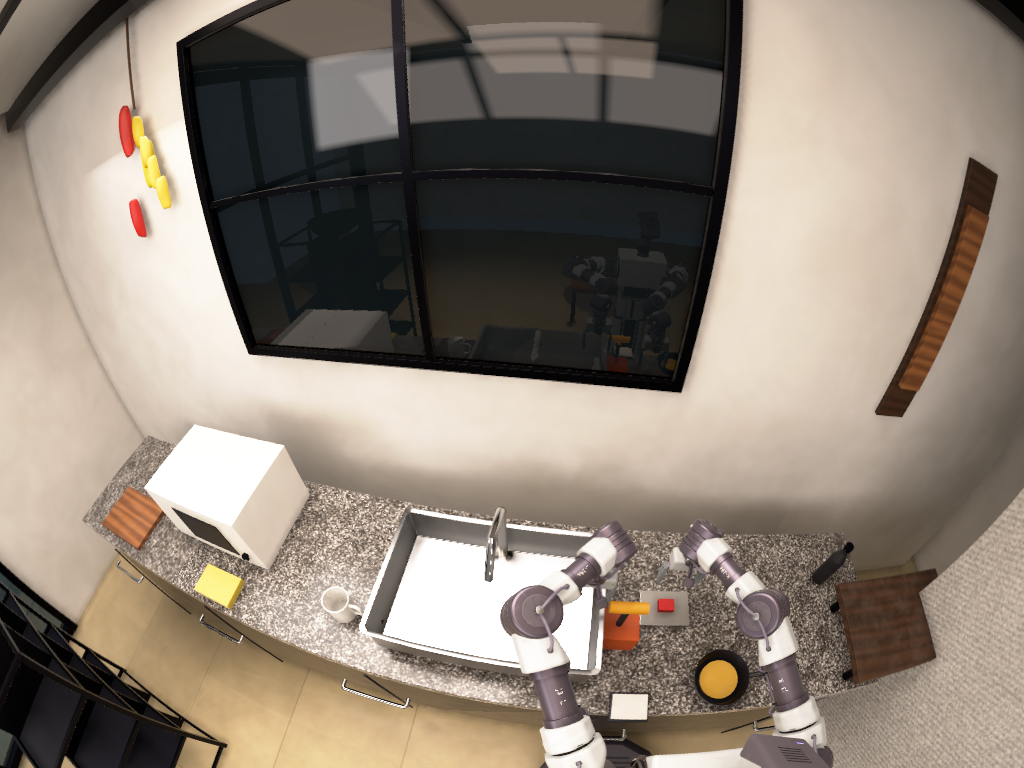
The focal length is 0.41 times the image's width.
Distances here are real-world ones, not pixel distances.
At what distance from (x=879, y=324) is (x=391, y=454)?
1.931m

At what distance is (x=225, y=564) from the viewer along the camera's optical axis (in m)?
1.185

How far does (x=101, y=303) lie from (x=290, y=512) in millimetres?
1773

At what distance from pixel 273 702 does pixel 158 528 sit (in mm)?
1043

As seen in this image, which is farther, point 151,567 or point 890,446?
point 890,446

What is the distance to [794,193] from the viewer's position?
2.742 feet

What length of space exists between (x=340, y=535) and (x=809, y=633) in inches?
65.19

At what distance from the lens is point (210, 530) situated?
3.611 ft

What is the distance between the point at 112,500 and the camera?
1.321m

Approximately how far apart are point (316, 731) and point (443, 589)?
4.107 ft

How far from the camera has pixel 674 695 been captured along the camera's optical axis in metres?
0.884

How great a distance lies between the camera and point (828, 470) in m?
1.383

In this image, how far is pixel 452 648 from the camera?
102.8cm

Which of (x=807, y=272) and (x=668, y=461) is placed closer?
(x=807, y=272)

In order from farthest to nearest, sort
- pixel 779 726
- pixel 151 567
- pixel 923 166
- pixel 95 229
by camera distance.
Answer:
pixel 95 229 > pixel 151 567 > pixel 923 166 > pixel 779 726

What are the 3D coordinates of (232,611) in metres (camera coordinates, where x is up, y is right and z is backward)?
(-0.771, -0.947, -1.045)

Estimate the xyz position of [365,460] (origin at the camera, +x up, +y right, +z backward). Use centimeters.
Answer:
(-34.6, -66.2, -178.8)

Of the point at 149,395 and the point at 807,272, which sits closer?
the point at 807,272

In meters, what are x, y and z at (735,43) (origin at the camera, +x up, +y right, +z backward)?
(0.771, 0.506, -0.625)

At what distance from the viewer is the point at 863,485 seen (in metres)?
1.404

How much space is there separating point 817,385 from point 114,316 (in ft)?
10.817

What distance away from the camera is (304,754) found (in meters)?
1.234

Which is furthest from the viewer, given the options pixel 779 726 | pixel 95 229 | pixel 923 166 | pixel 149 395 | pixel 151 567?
pixel 149 395
